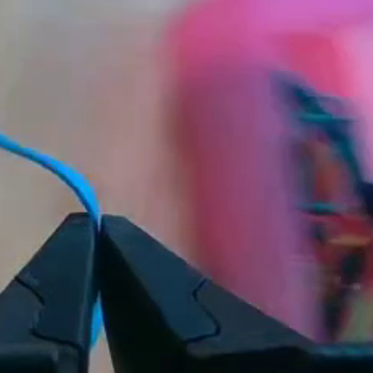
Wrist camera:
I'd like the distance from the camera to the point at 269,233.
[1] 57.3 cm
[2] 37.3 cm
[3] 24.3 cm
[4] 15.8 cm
[3] 24.3 cm
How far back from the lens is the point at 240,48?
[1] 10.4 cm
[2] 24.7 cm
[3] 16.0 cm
[2] 24.7 cm
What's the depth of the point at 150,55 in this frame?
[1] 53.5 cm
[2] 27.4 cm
[2] 27.4 cm
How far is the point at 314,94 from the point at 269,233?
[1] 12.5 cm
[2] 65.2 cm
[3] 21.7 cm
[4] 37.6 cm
[1] 12.5 cm
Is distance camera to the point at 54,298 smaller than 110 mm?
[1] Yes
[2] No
[1] Yes
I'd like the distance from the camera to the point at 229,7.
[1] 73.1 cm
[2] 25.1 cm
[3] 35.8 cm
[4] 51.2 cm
[2] 25.1 cm
